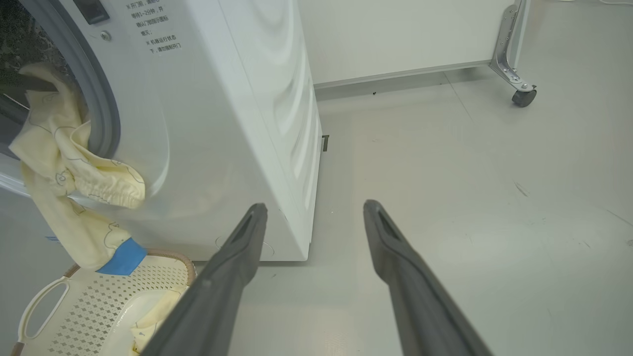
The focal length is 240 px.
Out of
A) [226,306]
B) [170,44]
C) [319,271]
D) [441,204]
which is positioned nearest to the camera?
[226,306]

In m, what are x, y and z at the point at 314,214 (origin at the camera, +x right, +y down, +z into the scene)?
(-0.004, 0.091, 0.585)

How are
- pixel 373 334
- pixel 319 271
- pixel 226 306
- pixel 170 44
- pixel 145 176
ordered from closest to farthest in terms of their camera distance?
pixel 226 306 < pixel 170 44 < pixel 145 176 < pixel 373 334 < pixel 319 271

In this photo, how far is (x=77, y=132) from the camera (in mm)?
313

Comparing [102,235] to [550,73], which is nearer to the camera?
[102,235]

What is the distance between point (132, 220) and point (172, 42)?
1.144ft

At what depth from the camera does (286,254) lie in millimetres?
463

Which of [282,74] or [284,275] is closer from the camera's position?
[282,74]

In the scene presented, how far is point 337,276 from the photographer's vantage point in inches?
18.67

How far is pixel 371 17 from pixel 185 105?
0.68 m

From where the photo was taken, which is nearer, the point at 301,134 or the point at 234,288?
the point at 234,288

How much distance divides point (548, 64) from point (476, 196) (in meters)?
0.72

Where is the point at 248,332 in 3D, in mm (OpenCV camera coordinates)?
(-124, 283, 435)

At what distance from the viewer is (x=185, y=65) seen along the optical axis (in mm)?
209

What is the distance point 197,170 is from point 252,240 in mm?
258

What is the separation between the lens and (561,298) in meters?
0.37

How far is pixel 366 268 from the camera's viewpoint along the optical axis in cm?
47.2

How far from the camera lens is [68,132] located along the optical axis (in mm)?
308

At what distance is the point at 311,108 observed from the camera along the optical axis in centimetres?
62.0

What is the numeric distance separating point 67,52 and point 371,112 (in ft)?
2.50

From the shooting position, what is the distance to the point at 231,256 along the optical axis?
0.08 metres

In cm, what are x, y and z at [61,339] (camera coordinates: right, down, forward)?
(-45.8, 29.3, 39.8)

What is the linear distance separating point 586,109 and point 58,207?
1220 mm
